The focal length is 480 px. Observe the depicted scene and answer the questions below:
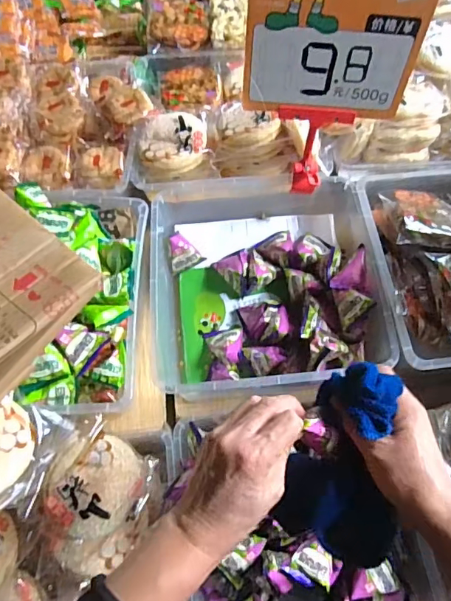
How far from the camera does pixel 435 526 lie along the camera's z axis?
355mm

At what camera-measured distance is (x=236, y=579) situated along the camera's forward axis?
590mm

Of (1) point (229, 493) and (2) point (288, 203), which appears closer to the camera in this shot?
(1) point (229, 493)

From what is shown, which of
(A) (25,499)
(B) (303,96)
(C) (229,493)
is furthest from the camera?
(B) (303,96)

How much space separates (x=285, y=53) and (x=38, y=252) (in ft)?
1.196

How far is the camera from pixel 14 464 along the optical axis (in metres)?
0.522

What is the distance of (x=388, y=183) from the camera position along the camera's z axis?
69.2 centimetres

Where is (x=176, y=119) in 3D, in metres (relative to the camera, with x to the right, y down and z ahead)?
(-0.073, -0.275, 0.724)

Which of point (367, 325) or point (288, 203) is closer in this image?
point (367, 325)

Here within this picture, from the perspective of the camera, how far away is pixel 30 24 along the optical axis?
0.879 meters

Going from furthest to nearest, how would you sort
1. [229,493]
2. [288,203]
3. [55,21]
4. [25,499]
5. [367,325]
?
[55,21]
[288,203]
[367,325]
[25,499]
[229,493]

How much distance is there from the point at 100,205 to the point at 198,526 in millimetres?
481

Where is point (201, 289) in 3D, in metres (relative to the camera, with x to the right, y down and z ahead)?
(-0.034, -0.018, 0.734)

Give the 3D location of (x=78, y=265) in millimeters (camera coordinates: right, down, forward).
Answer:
(-163, -41, 549)

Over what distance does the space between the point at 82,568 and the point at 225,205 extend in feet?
1.686

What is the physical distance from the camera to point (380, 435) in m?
0.389

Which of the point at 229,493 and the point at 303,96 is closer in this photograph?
the point at 229,493

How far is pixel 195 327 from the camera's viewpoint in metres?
0.719

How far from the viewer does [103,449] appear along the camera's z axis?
1.803 feet

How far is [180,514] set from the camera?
380mm

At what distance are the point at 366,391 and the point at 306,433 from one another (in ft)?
0.217

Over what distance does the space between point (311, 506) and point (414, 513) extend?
0.495 feet

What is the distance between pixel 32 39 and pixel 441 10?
33.25 inches
